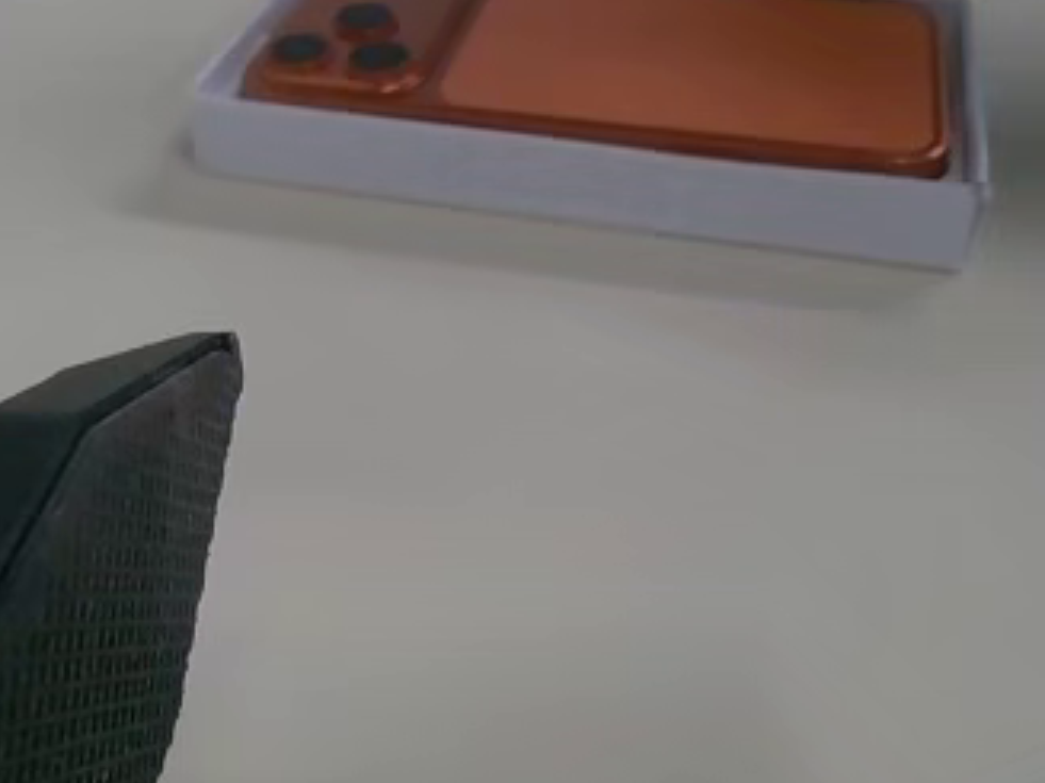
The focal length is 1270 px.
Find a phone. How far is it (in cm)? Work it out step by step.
Pixel: (394, 20)
Opposite edges: (279, 20), (946, 92)
Size in the image = √((946 − 279)² + (92 − 20)²) = 671 px
True size ≈ 15.3 cm
Distance = focal length × true size ÷ size in the image = 1270 × 15.3 ÷ 671 = 29.0 cm
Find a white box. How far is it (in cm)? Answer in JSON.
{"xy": [883, 218], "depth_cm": 25.3}
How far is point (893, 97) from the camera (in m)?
0.275
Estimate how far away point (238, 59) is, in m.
0.291
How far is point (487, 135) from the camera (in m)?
0.263
